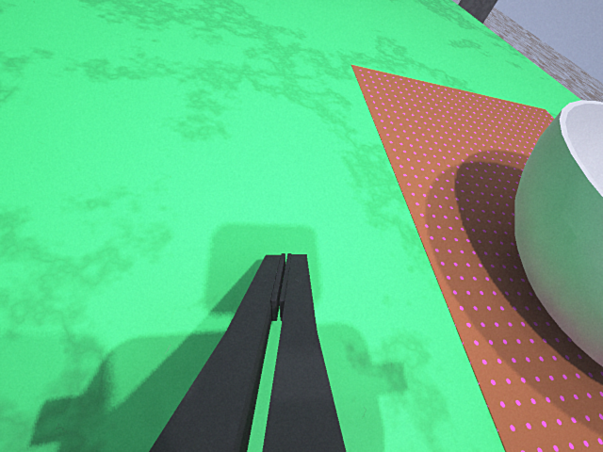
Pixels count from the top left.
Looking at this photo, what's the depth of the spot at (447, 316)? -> About 16.0 cm.
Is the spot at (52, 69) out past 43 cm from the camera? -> nope
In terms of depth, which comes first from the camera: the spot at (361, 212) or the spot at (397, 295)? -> Should be the spot at (397, 295).
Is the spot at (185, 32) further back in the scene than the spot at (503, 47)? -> nope
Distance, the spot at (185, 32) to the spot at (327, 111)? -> I'd say 13.2 cm.
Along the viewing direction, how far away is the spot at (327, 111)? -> The spot at (327, 111) sits about 24.5 cm away.
